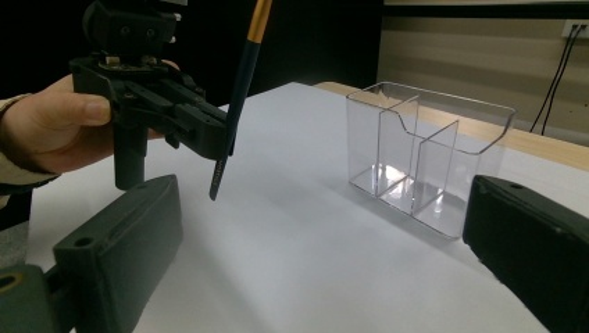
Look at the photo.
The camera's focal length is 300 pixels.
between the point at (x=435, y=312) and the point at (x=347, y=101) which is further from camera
The point at (x=347, y=101).

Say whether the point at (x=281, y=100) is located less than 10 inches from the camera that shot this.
No.

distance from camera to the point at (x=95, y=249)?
2.1 inches.

